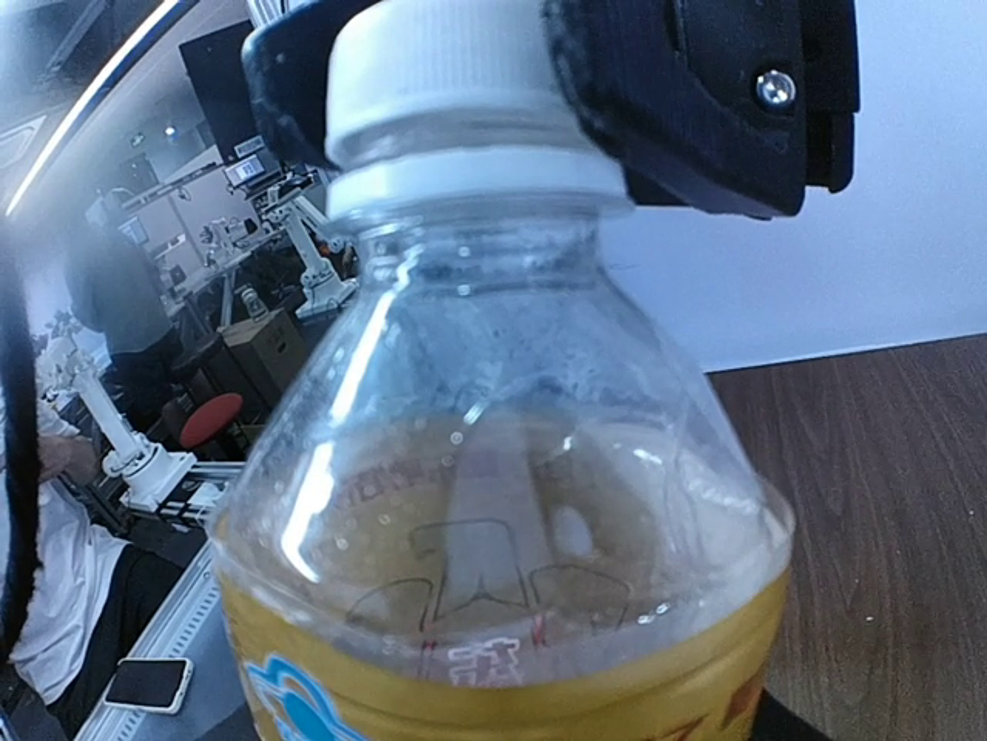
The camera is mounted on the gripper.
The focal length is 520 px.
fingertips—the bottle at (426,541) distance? About 5.2 cm.
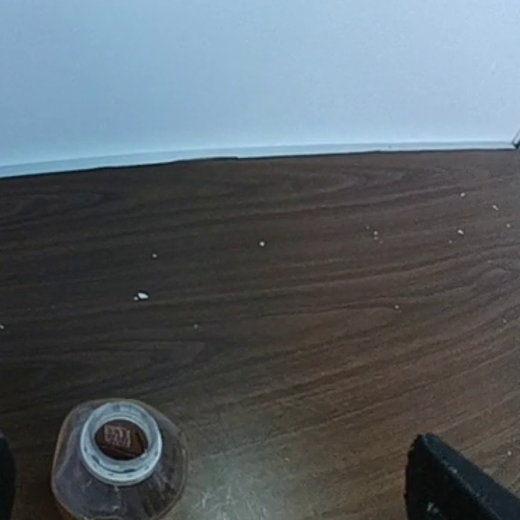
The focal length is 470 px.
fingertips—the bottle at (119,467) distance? About 8.3 cm.
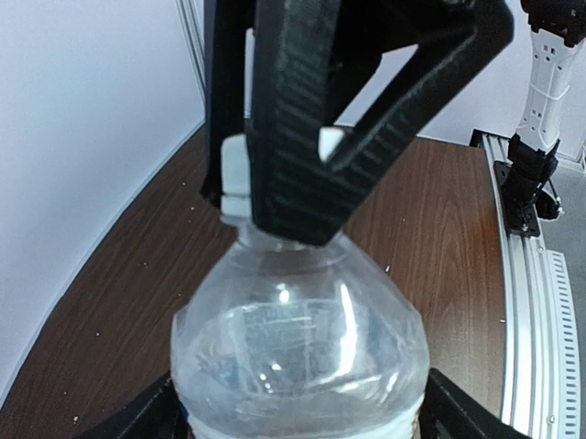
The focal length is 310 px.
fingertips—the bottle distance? About 4.9 cm.
